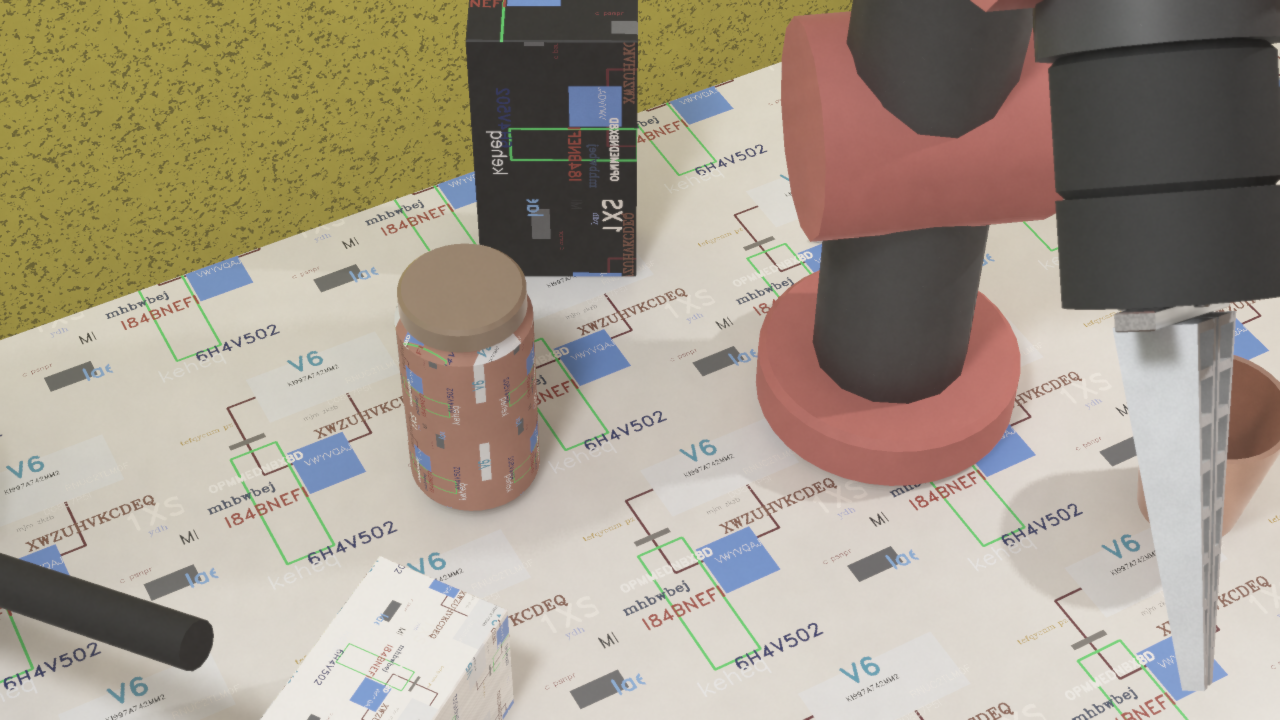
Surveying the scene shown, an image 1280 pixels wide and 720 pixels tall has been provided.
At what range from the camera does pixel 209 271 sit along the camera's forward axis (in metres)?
1.202

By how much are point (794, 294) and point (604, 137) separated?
0.132 metres

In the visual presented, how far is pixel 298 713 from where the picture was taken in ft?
3.004

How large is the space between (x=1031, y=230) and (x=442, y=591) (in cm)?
45.1

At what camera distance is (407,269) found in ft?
3.331

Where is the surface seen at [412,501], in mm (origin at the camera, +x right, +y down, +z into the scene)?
(-116, 72, 1092)

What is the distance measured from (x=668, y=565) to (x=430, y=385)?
6.05 inches

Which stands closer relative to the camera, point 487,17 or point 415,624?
point 415,624

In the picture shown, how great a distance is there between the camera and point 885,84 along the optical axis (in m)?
0.937

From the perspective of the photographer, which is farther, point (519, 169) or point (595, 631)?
point (519, 169)

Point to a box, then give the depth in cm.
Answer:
[556,132], 112.1 cm

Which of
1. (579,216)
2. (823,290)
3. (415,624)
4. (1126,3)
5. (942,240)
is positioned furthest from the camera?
(579,216)

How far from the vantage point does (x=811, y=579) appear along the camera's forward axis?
1060 millimetres

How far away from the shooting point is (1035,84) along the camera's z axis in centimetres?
95.6

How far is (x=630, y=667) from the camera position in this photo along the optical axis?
1.024 metres

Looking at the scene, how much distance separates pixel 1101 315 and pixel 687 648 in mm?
323

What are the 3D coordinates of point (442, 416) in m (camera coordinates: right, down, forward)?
(-0.095, 0.027, 1.029)

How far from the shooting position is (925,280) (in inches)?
40.39
